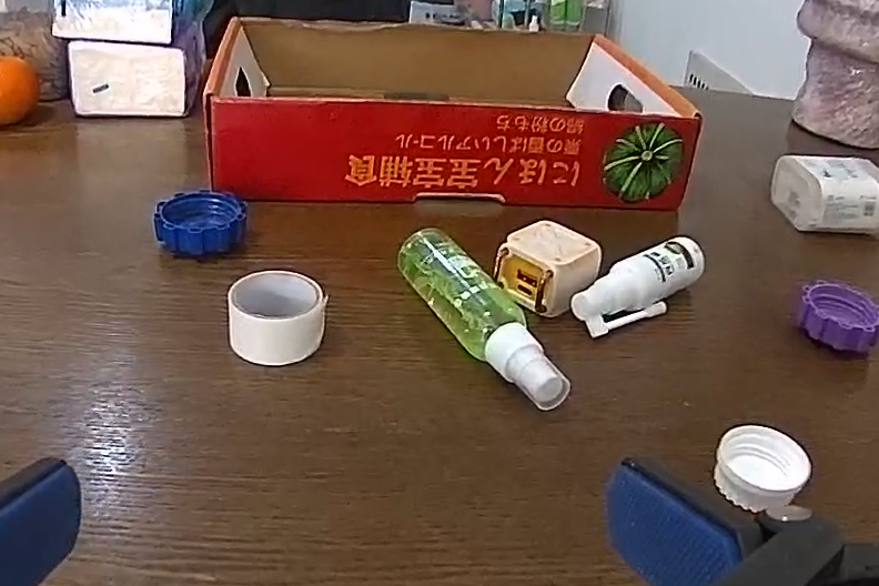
[request] Which would the camera see as farther away: the white cap or the purple lid at (840, 315)?
[reply] purple lid
[request] Given the blue lid at (200, 222) and the beige cube, return the one farther from the camera.
[reply] blue lid
[request] how wide would u say the blue lid at (200, 222) is
Answer in cm. Round it.
[reply] 5
[request] Who's farther from the camera here, the orange or the tape roll?
[reply] orange
[request] For this photo, is the green spray bottle at (480, 312) or the red cardboard box closer to the camera?
[reply] green spray bottle
